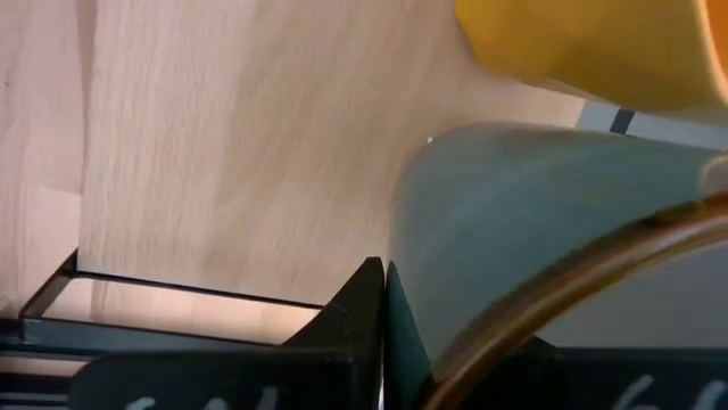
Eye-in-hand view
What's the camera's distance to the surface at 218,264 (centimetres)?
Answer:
16.5 cm.
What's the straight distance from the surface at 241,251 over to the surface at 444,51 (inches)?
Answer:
4.9 in.
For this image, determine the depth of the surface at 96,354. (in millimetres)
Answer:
305 mm.
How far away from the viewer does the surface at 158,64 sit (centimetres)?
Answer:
13.3 cm.
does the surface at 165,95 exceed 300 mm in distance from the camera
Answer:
No.
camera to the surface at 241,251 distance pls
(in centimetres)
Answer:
16.6 cm.
